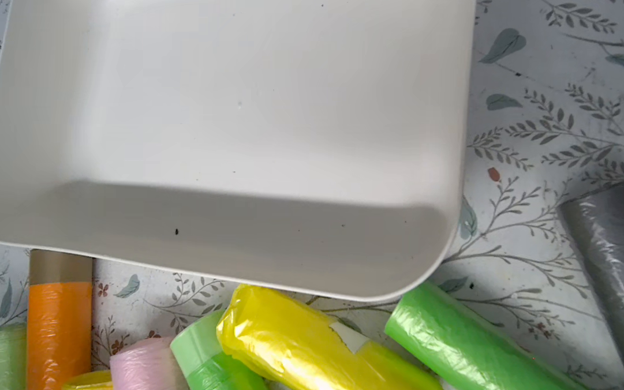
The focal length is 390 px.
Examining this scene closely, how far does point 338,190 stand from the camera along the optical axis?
293 mm

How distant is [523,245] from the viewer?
0.249 metres

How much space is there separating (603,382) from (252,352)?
21.5cm

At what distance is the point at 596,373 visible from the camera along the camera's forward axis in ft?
0.738

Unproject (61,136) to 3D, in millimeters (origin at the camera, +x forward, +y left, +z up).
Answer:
(363, 225, 49)

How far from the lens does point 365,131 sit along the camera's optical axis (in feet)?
0.964

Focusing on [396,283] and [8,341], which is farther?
[8,341]

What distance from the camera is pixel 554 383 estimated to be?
204 mm

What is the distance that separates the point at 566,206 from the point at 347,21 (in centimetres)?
20.3

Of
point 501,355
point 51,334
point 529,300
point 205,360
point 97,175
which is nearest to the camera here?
point 501,355

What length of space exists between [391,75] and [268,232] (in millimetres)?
146

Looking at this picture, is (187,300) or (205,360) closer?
(205,360)

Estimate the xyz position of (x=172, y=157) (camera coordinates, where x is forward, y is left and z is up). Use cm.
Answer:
(34.6, 12.0, 3.0)

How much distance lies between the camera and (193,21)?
0.362m

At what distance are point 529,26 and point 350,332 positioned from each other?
234 millimetres

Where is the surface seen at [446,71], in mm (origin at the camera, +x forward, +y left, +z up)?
(283, -99, 84)

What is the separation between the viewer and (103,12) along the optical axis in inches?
15.30

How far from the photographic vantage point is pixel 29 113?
339 millimetres

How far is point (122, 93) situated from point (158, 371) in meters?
0.238

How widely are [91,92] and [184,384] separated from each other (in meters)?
0.269

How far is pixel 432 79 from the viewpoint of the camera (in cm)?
28.5

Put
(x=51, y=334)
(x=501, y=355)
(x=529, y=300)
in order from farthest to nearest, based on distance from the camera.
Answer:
1. (x=51, y=334)
2. (x=529, y=300)
3. (x=501, y=355)

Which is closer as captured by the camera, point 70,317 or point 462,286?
point 462,286
